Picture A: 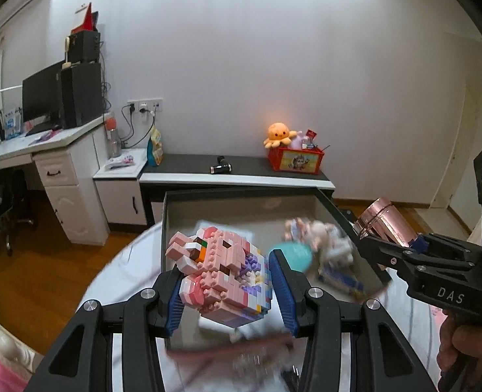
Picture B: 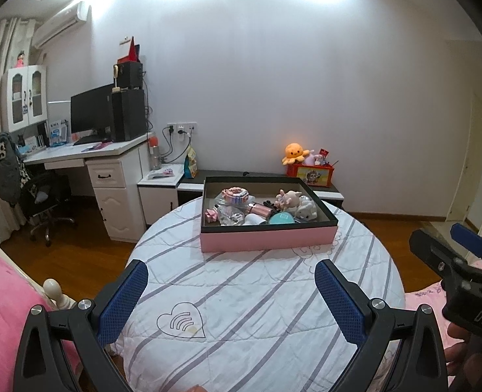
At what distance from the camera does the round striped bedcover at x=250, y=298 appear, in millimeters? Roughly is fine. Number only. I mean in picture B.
277
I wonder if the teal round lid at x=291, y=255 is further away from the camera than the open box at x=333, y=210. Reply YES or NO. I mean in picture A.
NO.
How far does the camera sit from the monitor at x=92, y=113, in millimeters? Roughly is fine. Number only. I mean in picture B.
1230
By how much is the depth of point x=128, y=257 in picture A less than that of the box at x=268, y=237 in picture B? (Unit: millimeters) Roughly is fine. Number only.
119
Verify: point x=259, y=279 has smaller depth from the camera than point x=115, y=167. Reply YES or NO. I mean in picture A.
YES.
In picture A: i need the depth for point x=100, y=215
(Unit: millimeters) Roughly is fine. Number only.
1021
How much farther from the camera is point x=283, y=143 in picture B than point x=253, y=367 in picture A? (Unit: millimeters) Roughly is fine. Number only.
1392
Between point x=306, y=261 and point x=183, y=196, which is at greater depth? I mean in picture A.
point x=183, y=196
